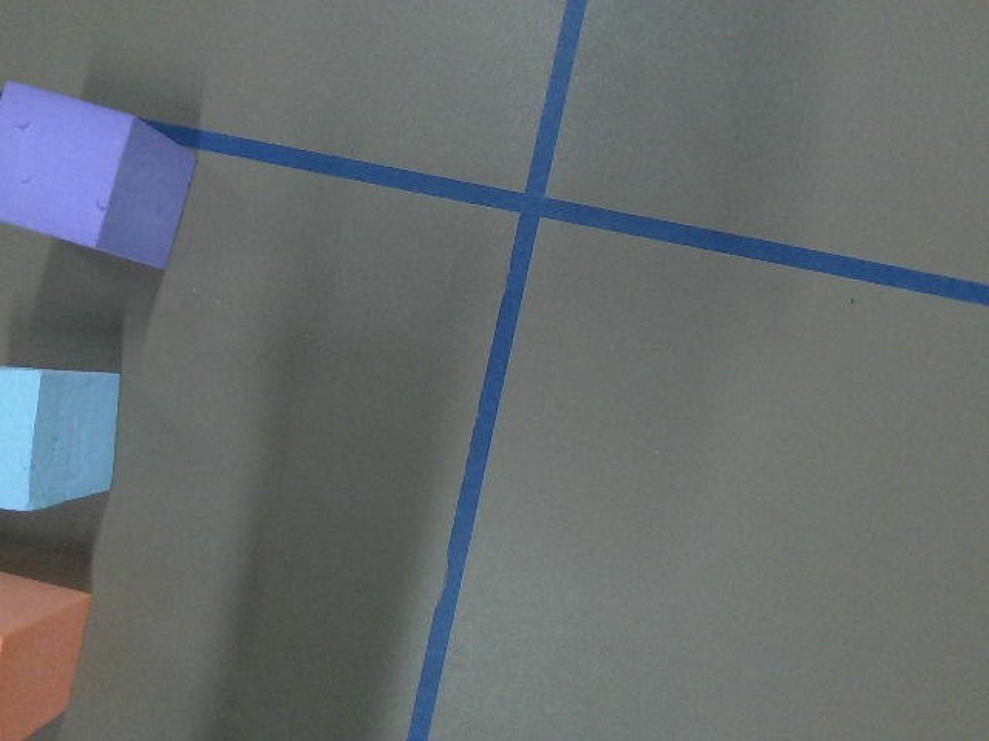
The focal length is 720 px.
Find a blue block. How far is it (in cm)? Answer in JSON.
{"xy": [54, 439], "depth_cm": 32.2}
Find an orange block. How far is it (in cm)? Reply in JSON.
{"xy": [39, 647], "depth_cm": 32.8}
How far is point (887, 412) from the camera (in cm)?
35.4
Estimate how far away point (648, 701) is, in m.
0.354
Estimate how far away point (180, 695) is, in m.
0.362
